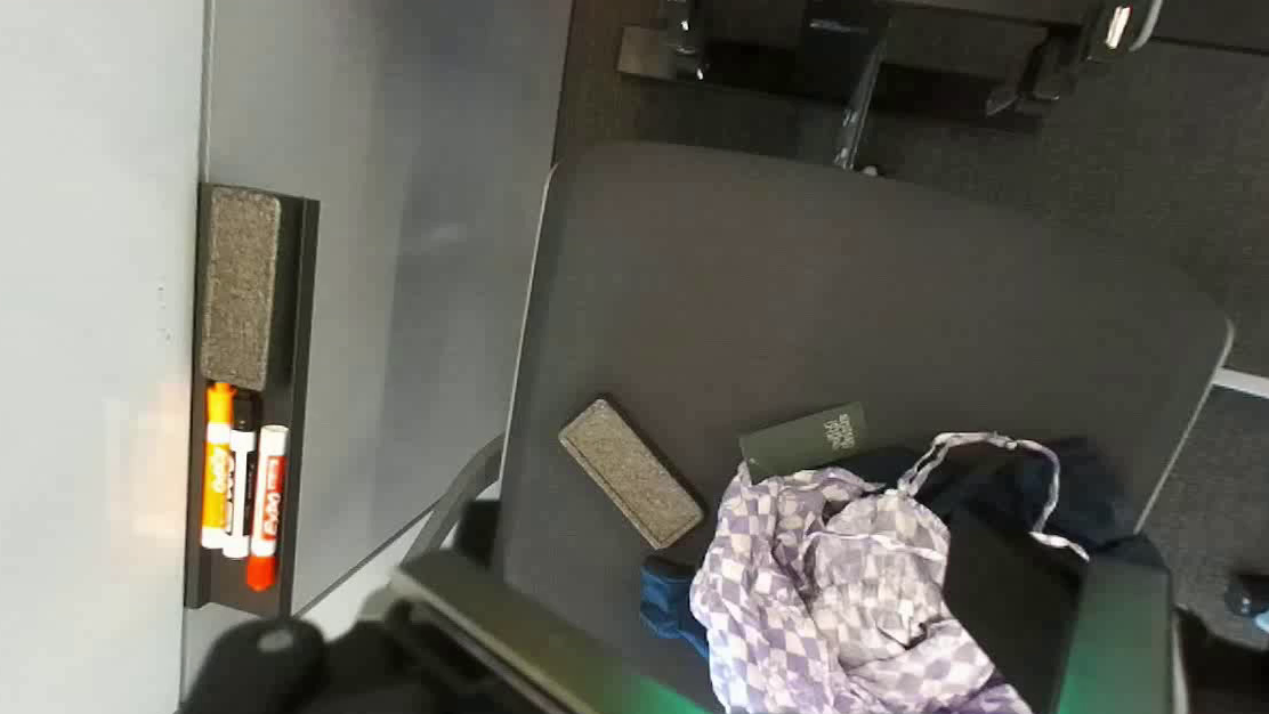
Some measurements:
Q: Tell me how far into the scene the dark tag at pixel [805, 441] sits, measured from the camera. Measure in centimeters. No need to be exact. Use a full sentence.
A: The dark tag at pixel [805, 441] has a depth from the camera of 65 cm.
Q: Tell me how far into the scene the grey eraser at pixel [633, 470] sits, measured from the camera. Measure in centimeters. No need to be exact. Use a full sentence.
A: The grey eraser at pixel [633, 470] has a depth from the camera of 67 cm.
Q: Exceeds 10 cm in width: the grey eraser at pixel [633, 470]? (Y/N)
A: N.
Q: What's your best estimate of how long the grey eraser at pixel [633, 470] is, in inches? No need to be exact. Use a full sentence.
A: Taking its longest dimension, the grey eraser at pixel [633, 470] measures about 5 in.
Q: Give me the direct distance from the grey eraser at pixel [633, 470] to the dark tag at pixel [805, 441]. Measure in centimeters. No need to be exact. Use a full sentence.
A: Measured point to point, the grey eraser at pixel [633, 470] and the dark tag at pixel [805, 441] are 13 cm apart.
